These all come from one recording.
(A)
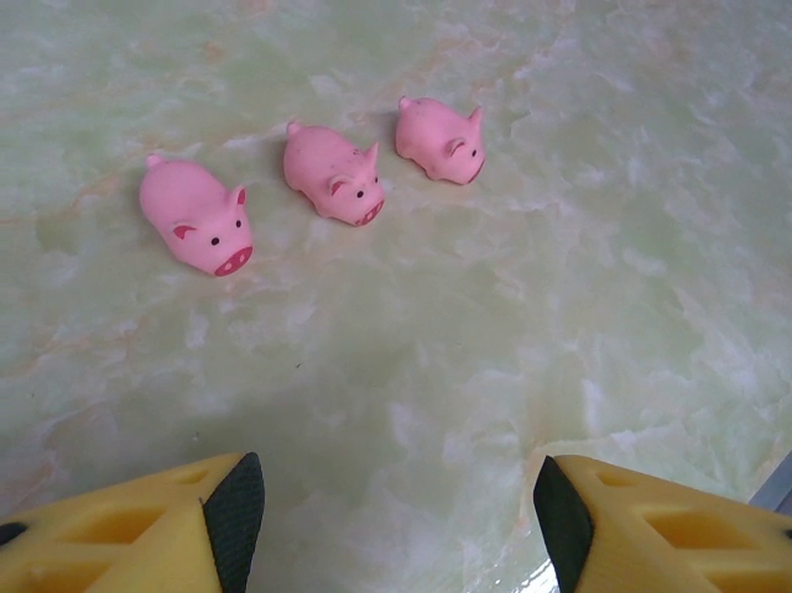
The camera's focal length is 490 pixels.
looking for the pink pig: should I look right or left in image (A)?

left

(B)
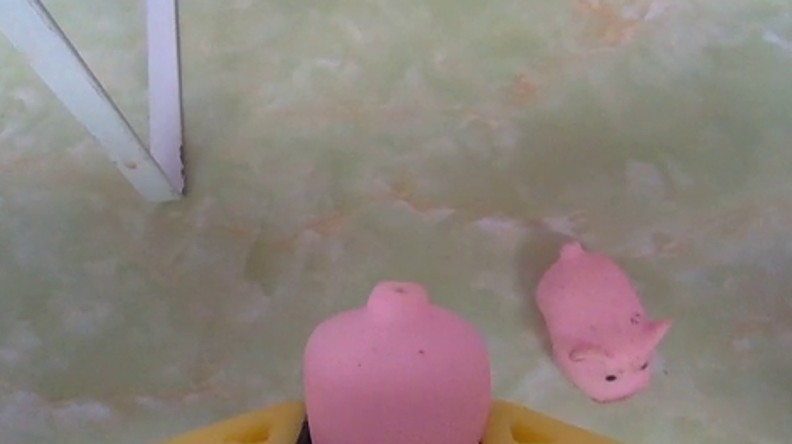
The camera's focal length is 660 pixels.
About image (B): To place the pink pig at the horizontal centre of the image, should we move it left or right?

left

